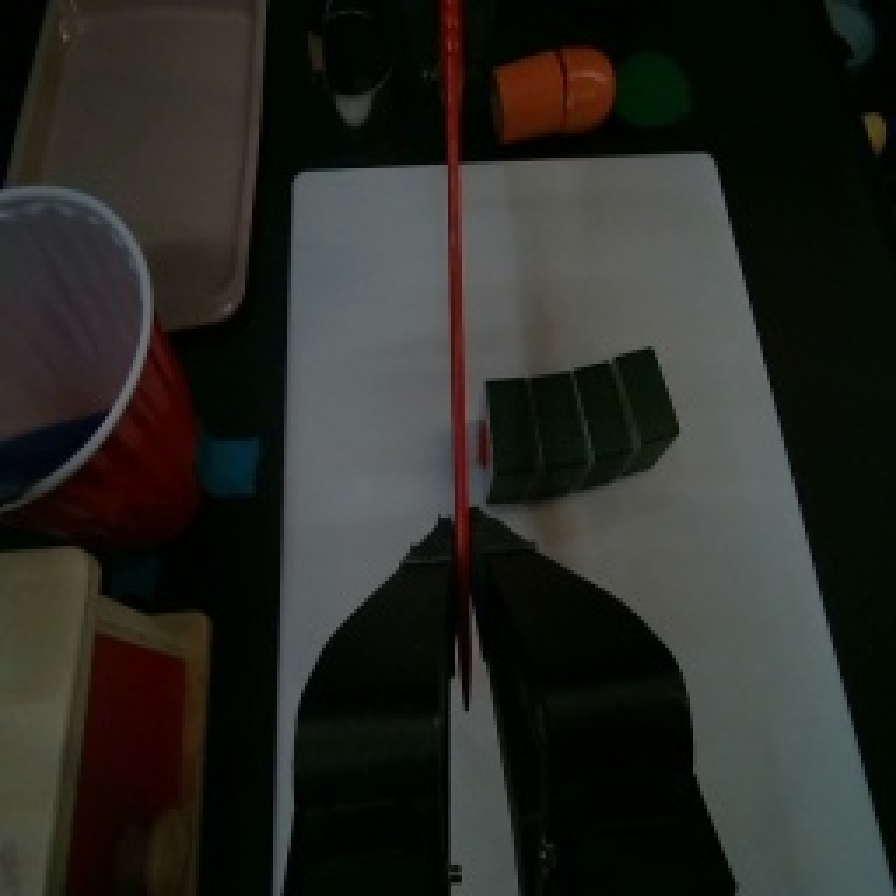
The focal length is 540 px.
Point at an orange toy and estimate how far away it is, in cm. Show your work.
Position in the image: (551, 89)
Opposite edges: (495, 103), (613, 83)
Span in pixels = sqrt((613 - 495)**2 + (103 - 83)**2) = 120 px
Physical span ~ 7.3 cm
Depth = focal length * physical span / span in pixels = 540 * 7.3 / 120 = 32.9 cm
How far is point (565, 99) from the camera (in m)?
0.32
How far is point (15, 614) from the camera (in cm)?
17.4
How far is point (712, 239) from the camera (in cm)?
31.4
